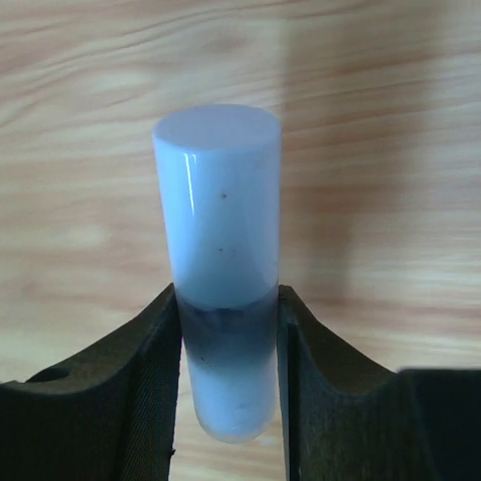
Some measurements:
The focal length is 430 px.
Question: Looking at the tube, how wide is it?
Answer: 29 millimeters

